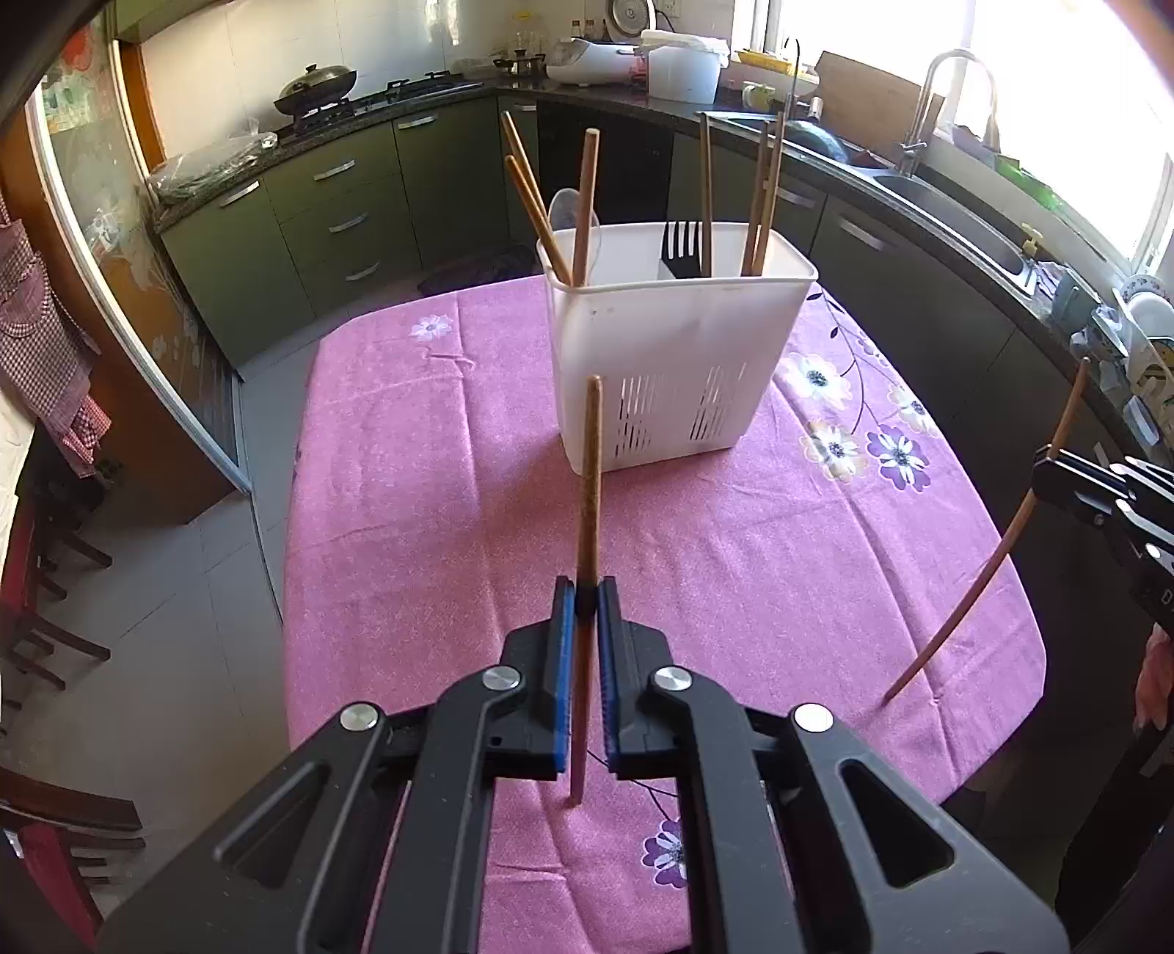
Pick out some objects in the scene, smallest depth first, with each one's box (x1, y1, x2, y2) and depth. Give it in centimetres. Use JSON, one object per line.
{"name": "black fork", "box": [662, 222, 703, 279], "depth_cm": 23.7}
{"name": "white plastic basket", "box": [539, 223, 817, 473], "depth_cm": 24.0}

